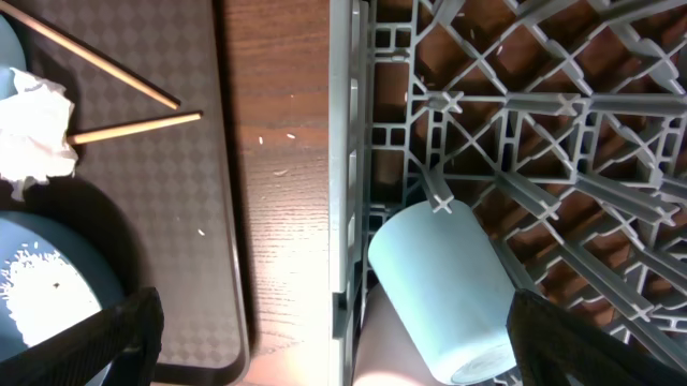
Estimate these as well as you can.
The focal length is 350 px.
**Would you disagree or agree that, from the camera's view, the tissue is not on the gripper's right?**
agree

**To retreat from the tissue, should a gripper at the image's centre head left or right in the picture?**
right

